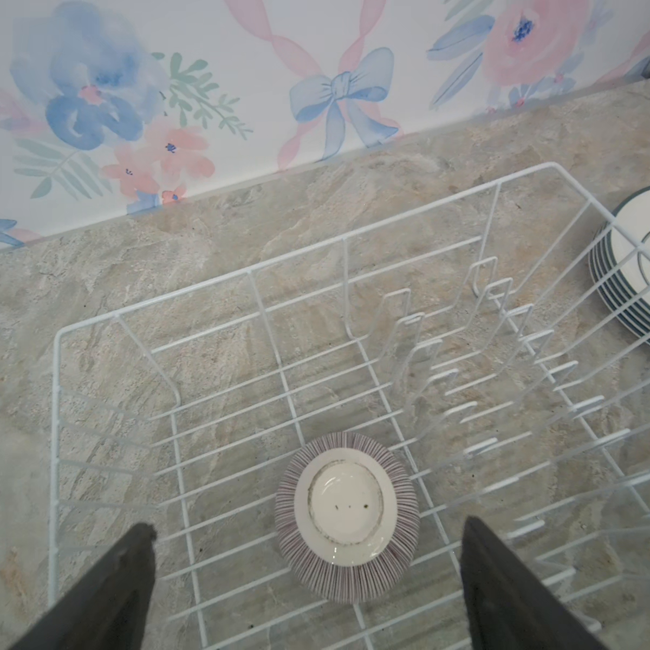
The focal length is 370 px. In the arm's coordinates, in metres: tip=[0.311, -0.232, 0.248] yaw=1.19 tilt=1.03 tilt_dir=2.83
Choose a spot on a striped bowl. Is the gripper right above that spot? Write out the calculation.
Striped bowl: pixel (346, 515)
Spot straight below the gripper: (324, 563)
Error right in the picture ≈ 0.016 m
Error up in the picture ≈ 0.025 m
Picture right, in the arm's axes = (cos(yaw), sin(yaw)) = (cos(1.19), sin(1.19)) = (0.372, 0.928)
Picture up, in the arm's axes = (-sin(yaw), cos(yaw)) = (-0.928, 0.372)
Move = error right * picture right + error up * picture up = 0.016 * (0.372, 0.928) + 0.025 * (-0.928, 0.372) = (-0.017, 0.024) m
Goal = tip + move = (0.311, -0.232) + (-0.017, 0.024) = (0.294, -0.208) m
Length of the move = sqrt((-0.017)^2 + 0.024^2) = 0.029 m
Lined up (within 0.02 m)? 0.029 >= 0.02, so no
